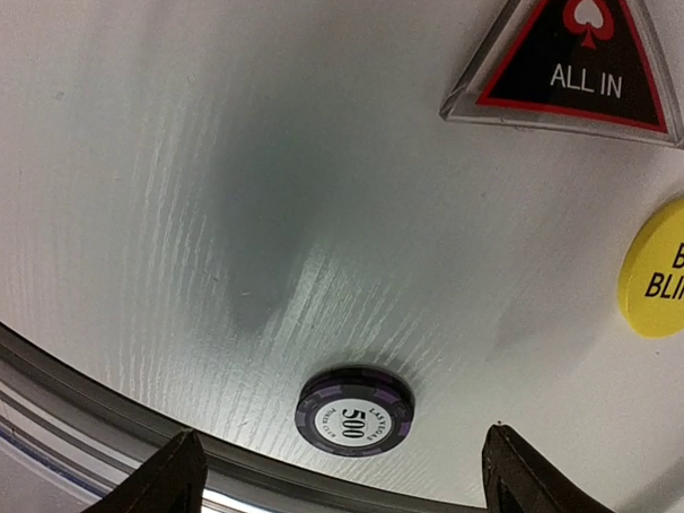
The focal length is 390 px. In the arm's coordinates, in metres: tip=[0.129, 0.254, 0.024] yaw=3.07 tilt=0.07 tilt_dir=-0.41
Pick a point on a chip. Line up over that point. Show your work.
Chip: at (356, 409)
Spot straight below the gripper: (346, 388)
Offset right in the image ≈ 0.004 m
Offset up in the image ≈ -0.009 m
Image right, in the arm's axes = (cos(yaw), sin(yaw)) = (cos(3.07), sin(3.07)) = (-0.997, 0.072)
Image up, in the arm's axes = (-sin(yaw), cos(yaw)) = (-0.072, -0.997)
Move = offset right · image right + offset up · image up = 0.004 · (-0.997, 0.072) + (-0.009) · (-0.072, -0.997) = (-0.003, 0.009) m
New position = tip + move = (0.129, 0.254) + (-0.003, 0.009) = (0.126, 0.263) m
Length of the move = √((-0.003)² + 0.009²) = 0.009 m
Lined up before moving (within 0.02 m)? 0.009 < 0.02, so yes
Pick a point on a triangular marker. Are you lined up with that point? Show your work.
Triangular marker: at (571, 59)
Spot straight below the gripper: (346, 388)
Offset right in the image ≈ 0.052 m
Offset up in the image ≈ 0.098 m
Image right, in the arm's axes = (cos(yaw), sin(yaw)) = (cos(3.07), sin(3.07)) = (-0.997, 0.072)
Image up, in the arm's axes = (-sin(yaw), cos(yaw)) = (-0.072, -0.997)
Move = offset right · image right + offset up · image up = 0.052 · (-0.997, 0.072) + 0.098 · (-0.072, -0.997) = (-0.059, -0.094) m
New position = tip + move = (0.129, 0.254) + (-0.059, -0.094) = (0.070, 0.160) m
Length of the move = √((-0.059)² + (-0.094)²) = 0.111 m
Lined up (within 0.02 m)? 0.111 ≥ 0.02, so no
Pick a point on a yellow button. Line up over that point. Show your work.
Yellow button: at (666, 272)
Spot straight below the gripper: (346, 388)
Offset right in the image ≈ 0.101 m
Offset up in the image ≈ 0.042 m
Image right, in the arm's axes = (cos(yaw), sin(yaw)) = (cos(3.07), sin(3.07)) = (-0.997, 0.072)
Image up, in the arm's axes = (-sin(yaw), cos(yaw)) = (-0.072, -0.997)
Move = offset right · image right + offset up · image up = 0.101 · (-0.997, 0.072) + 0.042 · (-0.072, -0.997) = (-0.104, -0.035) m
New position = tip + move = (0.129, 0.254) + (-0.104, -0.035) = (0.025, 0.219) m
Length of the move = √((-0.104)² + (-0.035)²) = 0.110 m
Lined up before moving (within 0.02 m)? 0.110 ≥ 0.02, so no
